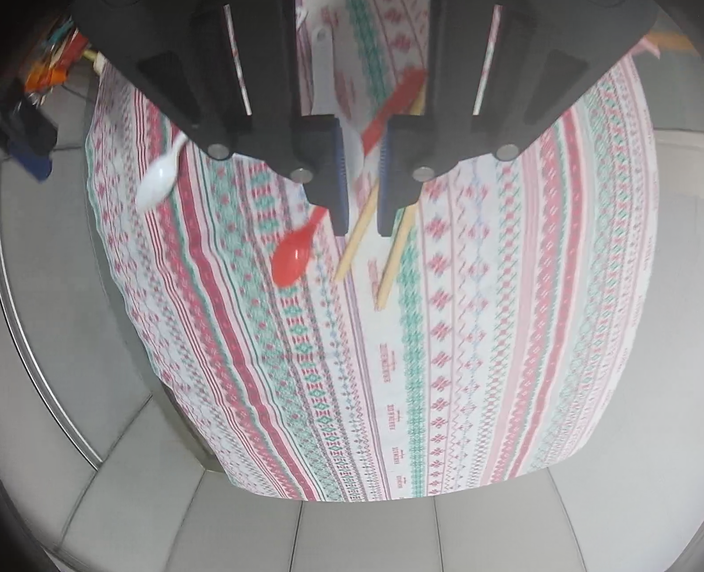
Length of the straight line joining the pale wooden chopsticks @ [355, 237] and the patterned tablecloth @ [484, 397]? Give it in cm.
20.0 centimeters
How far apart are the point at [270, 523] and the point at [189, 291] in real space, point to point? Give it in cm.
77.3 centimeters
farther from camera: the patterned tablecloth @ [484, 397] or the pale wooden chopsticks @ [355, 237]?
the patterned tablecloth
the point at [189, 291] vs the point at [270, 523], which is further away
the point at [270, 523]
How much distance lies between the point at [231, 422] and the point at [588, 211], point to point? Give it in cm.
41.8 centimeters
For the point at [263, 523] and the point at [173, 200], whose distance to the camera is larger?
the point at [263, 523]
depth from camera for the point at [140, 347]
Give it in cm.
61.4 centimeters
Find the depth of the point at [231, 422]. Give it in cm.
27.1 centimeters
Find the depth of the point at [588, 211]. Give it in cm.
15.9 centimeters
